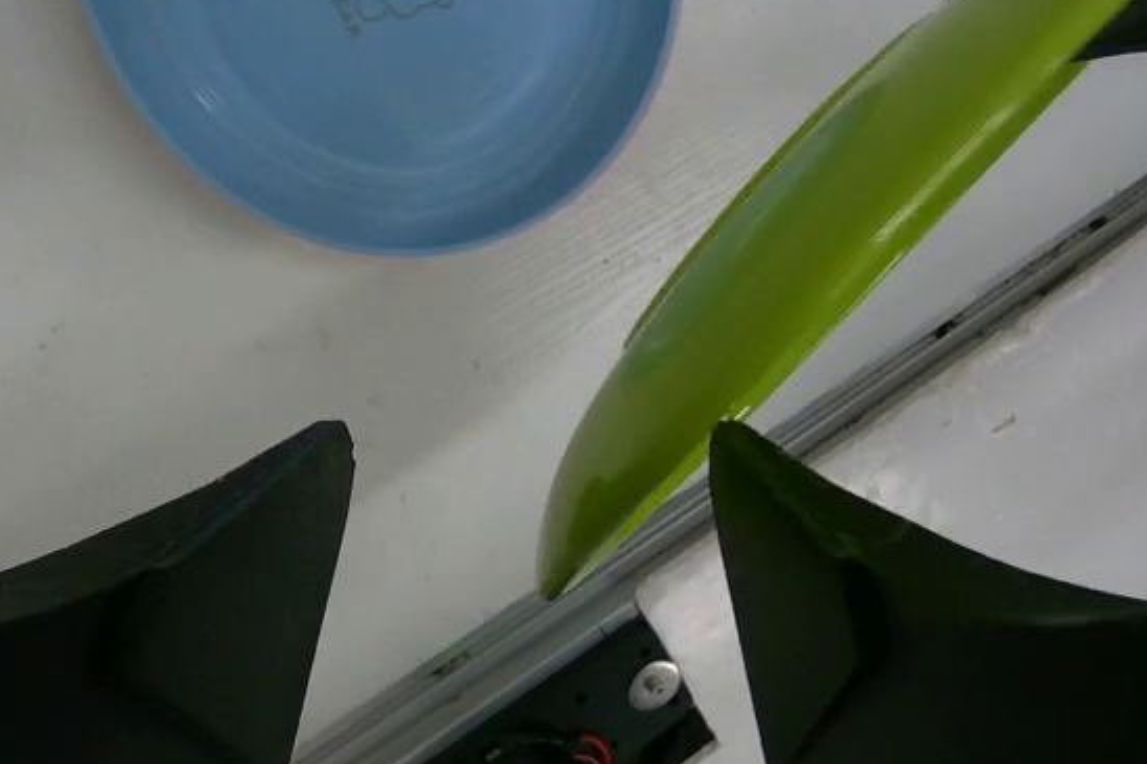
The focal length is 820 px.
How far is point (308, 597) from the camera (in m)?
0.128
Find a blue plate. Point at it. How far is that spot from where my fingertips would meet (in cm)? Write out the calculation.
Where the fingertips would meet: pixel (524, 440), depth ≈ 14.9 cm
Blue plate: pixel (373, 26), depth ≈ 28.2 cm
Ahead = object depth - fingertip depth = 28.2 - 14.9 = 13.3 cm
Right of the fingertips ≈ -5.7 cm
Down from the fingertips ≈ -12.9 cm
Straight-line distance = √(ahead² + right² + down²) = √(13.3² + (-5.7)² + (-12.9)²) = 19.4 cm
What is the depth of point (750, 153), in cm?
36.3
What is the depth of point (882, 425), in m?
0.439
